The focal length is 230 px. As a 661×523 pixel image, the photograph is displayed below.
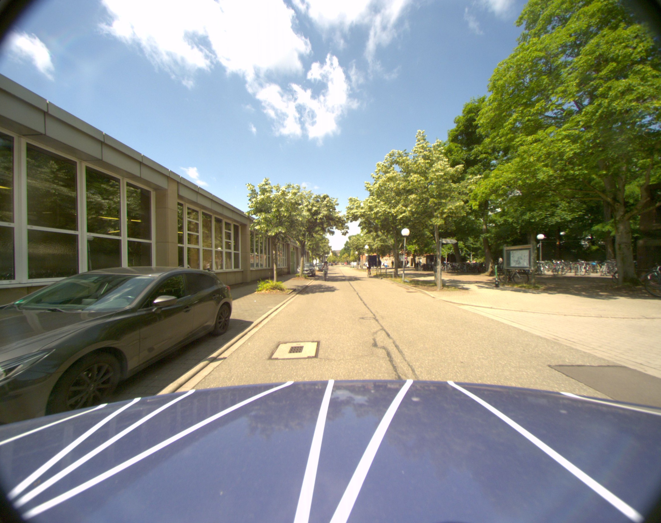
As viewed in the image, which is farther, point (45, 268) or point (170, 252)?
point (170, 252)

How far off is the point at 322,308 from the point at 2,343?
7050mm

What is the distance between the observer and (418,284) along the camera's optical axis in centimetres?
1627

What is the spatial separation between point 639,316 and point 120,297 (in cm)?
1244

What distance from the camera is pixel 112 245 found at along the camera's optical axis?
6804 millimetres

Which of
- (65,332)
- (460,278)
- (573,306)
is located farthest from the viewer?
(460,278)

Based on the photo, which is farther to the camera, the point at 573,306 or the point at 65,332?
the point at 573,306

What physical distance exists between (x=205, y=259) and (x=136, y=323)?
32.2ft

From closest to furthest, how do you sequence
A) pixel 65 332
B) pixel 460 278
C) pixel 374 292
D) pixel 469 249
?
pixel 65 332, pixel 374 292, pixel 460 278, pixel 469 249

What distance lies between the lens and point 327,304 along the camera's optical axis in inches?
370

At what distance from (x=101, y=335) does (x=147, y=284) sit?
3.59ft

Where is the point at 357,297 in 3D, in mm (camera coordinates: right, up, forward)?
(1275, -1614, 11425)

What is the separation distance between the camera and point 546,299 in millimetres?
9306

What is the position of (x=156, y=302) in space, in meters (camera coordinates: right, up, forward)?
(-3.46, -0.75, 4.59)

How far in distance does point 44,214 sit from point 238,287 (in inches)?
597

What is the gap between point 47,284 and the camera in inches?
208

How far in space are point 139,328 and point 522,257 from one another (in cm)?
1524

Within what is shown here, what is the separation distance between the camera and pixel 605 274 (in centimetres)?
1745

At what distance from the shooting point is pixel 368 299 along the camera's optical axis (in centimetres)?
1048

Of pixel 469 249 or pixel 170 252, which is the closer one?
pixel 170 252

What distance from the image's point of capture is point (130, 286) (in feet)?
11.1

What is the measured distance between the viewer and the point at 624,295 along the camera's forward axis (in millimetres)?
9116

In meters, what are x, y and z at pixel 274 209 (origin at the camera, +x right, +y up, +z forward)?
(-2.63, 2.49, 10.54)
